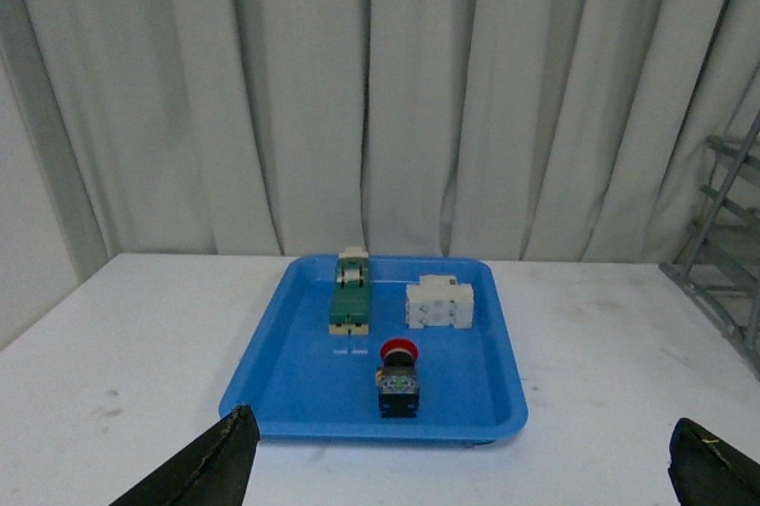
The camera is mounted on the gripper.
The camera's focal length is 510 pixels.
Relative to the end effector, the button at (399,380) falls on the left.
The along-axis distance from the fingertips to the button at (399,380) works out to 29.1 centimeters.
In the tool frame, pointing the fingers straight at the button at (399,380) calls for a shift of 1.7 centimeters left and 22.1 centimeters down.
